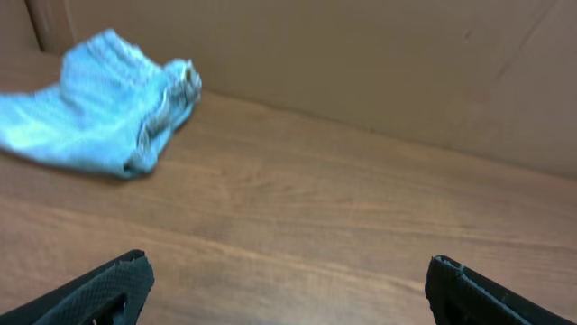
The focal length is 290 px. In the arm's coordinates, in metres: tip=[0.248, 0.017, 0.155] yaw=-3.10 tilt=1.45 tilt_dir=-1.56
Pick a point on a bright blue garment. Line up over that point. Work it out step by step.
Bright blue garment: at (95, 125)
Where the gripper would land: below the picture
Offset right in the picture ≈ -0.220 m
Offset up in the picture ≈ 0.273 m
Picture right, in the arm's axes = (cos(yaw), sin(yaw)) = (cos(-3.10), sin(-3.10)) = (-0.999, -0.042)
Picture up, in the arm's axes = (-sin(yaw), cos(yaw)) = (0.042, -0.999)
Move = offset right × picture right + offset up × picture up = -0.220 × (-0.999, -0.042) + 0.273 × (0.042, -0.999) = (0.231, -0.263) m
Goal = tip + move = (0.248, 0.017) + (0.231, -0.263) = (0.479, -0.246) m
Length of the move = √(0.231² + (-0.263)²) = 0.350 m
Lined up already (within 0.02 m)? 0.350 ≥ 0.02, so no
